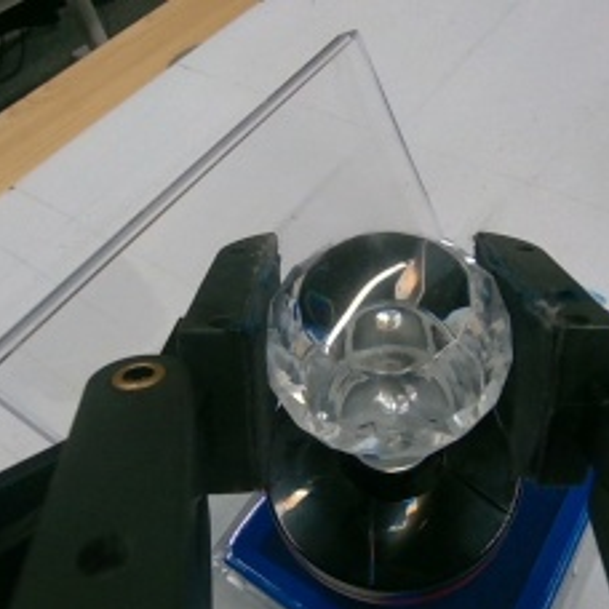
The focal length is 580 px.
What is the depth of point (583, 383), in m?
0.08
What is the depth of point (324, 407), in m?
0.09
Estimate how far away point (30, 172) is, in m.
0.30
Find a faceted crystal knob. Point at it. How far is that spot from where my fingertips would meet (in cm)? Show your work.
Where the fingertips would meet: at (373, 296), depth: about 10.8 cm
Faceted crystal knob: at (388, 316), depth: about 9.0 cm
Ahead = object depth - fingertip depth = 9.0 - 10.8 = -1.8 cm
Right of the fingertips: about 0.2 cm
Down from the fingertips: about 0.4 cm
Straight-line distance = sqrt(ahead^2 + right^2 + down^2) = sqrt((-1.8)^2 + 0.2^2 + 0.4^2) = 1.9 cm
